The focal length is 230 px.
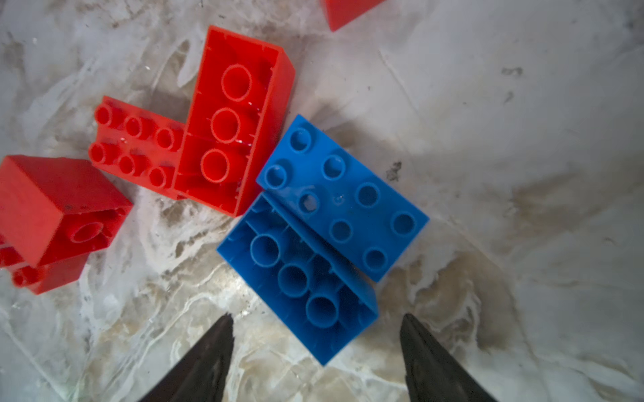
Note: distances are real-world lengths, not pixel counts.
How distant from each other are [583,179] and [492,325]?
6.8 cm

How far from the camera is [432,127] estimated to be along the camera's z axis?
98mm

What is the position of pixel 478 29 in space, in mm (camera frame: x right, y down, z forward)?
(66, -65, 92)

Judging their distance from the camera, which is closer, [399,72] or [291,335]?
[399,72]

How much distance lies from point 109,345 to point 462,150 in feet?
0.734

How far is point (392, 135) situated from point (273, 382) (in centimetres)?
13.6

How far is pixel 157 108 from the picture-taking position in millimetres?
120

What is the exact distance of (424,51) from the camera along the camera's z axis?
0.096 m

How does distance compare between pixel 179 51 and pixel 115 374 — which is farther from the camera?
pixel 115 374

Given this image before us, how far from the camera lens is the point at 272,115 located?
9.4cm

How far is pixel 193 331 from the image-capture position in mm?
129

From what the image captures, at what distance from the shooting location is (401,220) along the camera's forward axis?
0.086 m

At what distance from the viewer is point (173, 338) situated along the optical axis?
0.433 ft

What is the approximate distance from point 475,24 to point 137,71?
0.163 metres

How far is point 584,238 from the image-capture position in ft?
0.303

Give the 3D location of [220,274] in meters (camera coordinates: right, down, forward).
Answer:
(-0.053, 0.039, 0.123)
